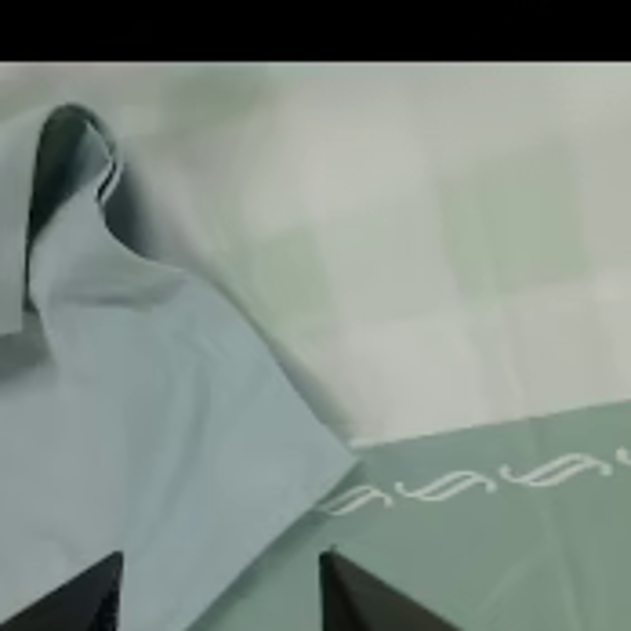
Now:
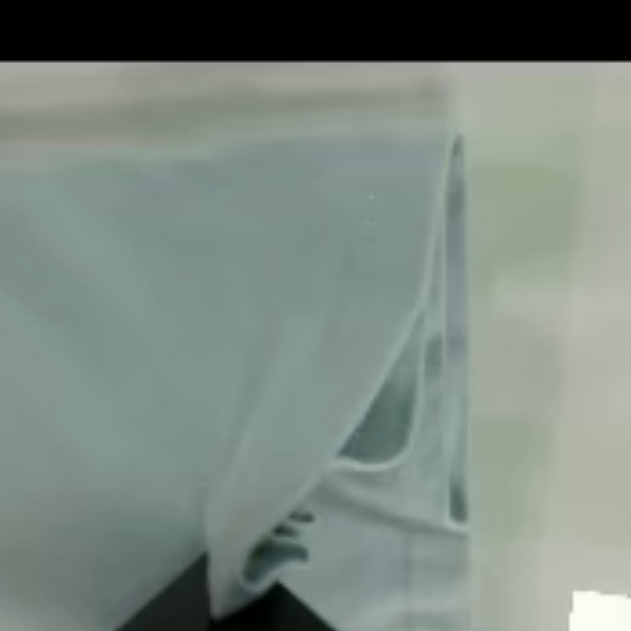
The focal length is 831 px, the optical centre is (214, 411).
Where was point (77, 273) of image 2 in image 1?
out of view
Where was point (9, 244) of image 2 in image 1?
out of view
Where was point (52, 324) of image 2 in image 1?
out of view
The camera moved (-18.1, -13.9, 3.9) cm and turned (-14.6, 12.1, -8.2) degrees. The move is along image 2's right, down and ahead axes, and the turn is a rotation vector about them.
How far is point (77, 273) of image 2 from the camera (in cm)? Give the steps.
In image 1: out of view, so can't triangulate
Depth ≈ 26.5 cm
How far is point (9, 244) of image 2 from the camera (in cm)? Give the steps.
In image 1: out of view, so can't triangulate
Depth ≈ 26.7 cm
